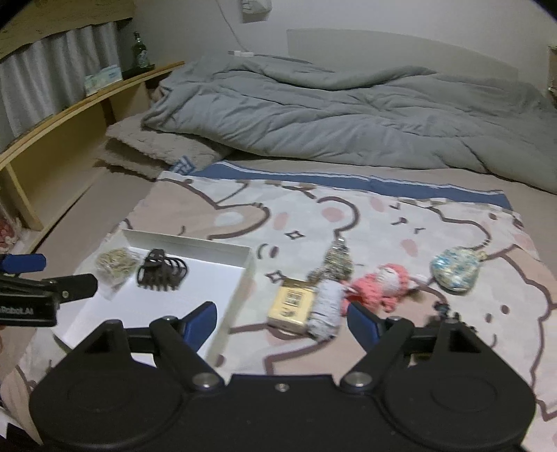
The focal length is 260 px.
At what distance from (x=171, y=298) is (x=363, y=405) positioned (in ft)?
1.360

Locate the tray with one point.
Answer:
(243, 267)

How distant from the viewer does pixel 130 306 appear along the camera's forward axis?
0.388 m

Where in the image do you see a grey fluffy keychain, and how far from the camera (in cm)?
[327,308], 32.8 cm

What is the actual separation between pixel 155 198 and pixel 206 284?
31.8 centimetres

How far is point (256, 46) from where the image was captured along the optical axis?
97.1 cm

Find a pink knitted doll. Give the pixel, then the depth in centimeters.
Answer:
(381, 283), 35.5 centimeters

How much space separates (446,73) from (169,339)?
4.198 feet

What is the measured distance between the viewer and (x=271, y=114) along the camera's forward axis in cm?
71.1

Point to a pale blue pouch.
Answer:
(454,273)

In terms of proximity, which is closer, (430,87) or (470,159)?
(470,159)

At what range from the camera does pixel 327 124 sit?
70.0cm

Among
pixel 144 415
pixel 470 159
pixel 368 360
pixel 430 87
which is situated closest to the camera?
pixel 144 415

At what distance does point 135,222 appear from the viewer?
1.763ft

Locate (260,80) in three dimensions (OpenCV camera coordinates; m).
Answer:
(-0.086, -0.585, 0.812)

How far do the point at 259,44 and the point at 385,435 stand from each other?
1.348 meters

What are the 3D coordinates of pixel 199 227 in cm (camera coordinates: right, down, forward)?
(-18.3, -3.0, 53.9)

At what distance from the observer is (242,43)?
96.8 cm

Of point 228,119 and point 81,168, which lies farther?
point 81,168

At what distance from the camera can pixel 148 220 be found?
0.550m

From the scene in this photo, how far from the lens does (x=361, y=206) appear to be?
52.8cm
